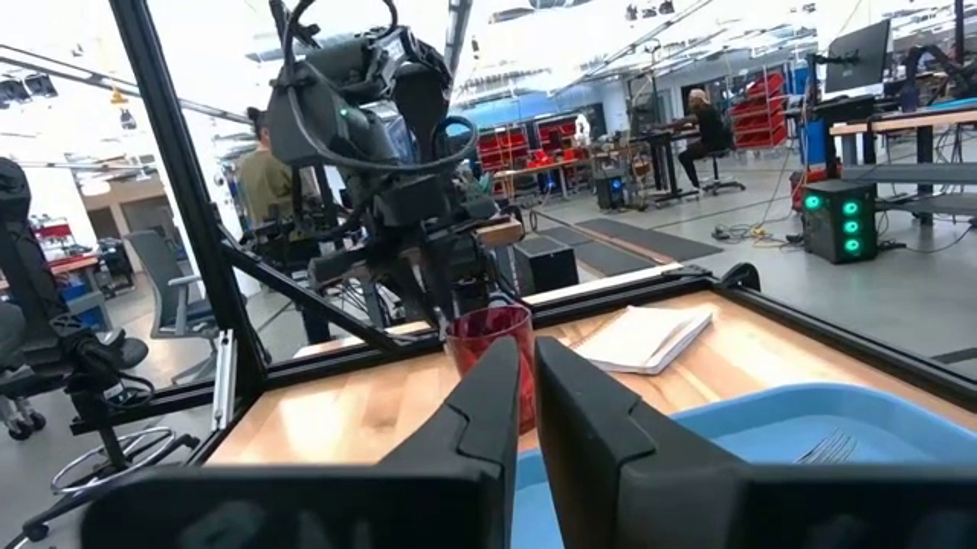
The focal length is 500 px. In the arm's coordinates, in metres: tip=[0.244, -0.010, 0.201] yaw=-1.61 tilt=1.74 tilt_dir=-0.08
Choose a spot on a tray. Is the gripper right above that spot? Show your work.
Tray: pixel (768, 426)
Spot straight below the gripper: below the image
Error right in the image ≈ 0.184 m
Error up in the image ≈ 0.279 m
Image right, in the arm's axes = (cos(yaw), sin(yaw)) = (cos(-1.61), sin(-1.61)) = (-0.039, -0.999)
Image up, in the arm's axes = (-sin(yaw), cos(yaw)) = (0.999, -0.039)
Move = error right × image right + error up × image up = 0.184 × (-0.039, -0.999) + 0.279 × (0.999, -0.039) = (0.272, -0.195) m
Target = tip + move = (0.244, -0.010) + (0.272, -0.195) = (0.516, -0.205) m
Distance to move = √(0.272² + (-0.195)²) = 0.335 m
Lined up (within 0.02 m)? 0.335 ≥ 0.02, so no
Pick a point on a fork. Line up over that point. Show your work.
Fork: pixel (832, 450)
Spot straight below the gripper: below the image
Error right in the image ≈ 0.207 m
Error up in the image ≈ 0.234 m
Image right, in the arm's axes = (cos(yaw), sin(yaw)) = (cos(-1.61), sin(-1.61)) = (-0.039, -0.999)
Image up, in the arm's axes = (-sin(yaw), cos(yaw)) = (0.999, -0.039)
Move = error right × image right + error up × image up = 0.207 × (-0.039, -0.999) + 0.234 × (0.999, -0.039) = (0.226, -0.216) m
Target = tip + move = (0.244, -0.010) + (0.226, -0.216) = (0.470, -0.226) m
Distance to move = √(0.226² + (-0.216)²) = 0.313 m
Lined up before the move (within 0.02 m)? 0.313 ≥ 0.02, so no
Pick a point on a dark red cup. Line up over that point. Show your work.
Dark red cup: pixel (486, 325)
Spot straight below the gripper: below the image
Error right in the image ≈ -0.033 m
Error up in the image ≈ 0.356 m
Image right, in the arm's axes = (cos(yaw), sin(yaw)) = (cos(-1.61), sin(-1.61)) = (-0.039, -0.999)
Image up, in the arm's axes = (-sin(yaw), cos(yaw)) = (0.999, -0.039)
Move = error right × image right + error up × image up = -0.033 × (-0.039, -0.999) + 0.356 × (0.999, -0.039) = (0.357, 0.019) m
Target = tip + move = (0.244, -0.010) + (0.357, 0.019) = (0.601, 0.009) m
Distance to move = √(0.357² + 0.019²) = 0.358 m
Lined up before the move (within 0.02 m)? 0.358 ≥ 0.02, so no
